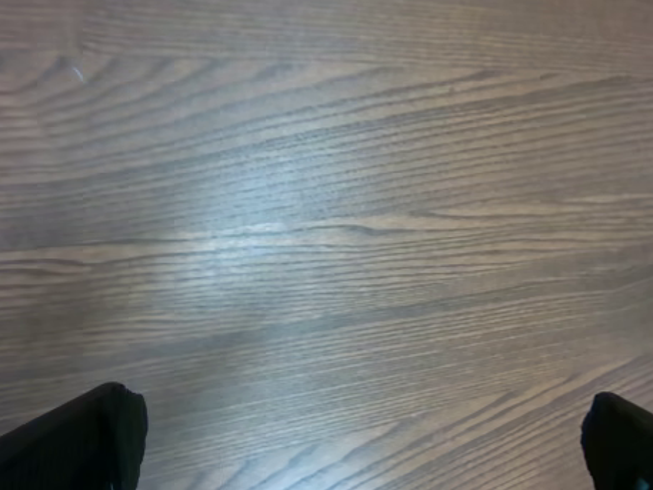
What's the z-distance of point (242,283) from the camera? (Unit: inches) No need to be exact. ~13in
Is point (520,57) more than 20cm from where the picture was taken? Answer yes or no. yes
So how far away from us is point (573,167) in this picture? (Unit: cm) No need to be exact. ~42cm
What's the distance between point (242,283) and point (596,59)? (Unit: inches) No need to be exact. ~16in
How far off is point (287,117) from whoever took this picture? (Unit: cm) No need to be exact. ~35cm
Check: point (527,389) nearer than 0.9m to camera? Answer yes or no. yes
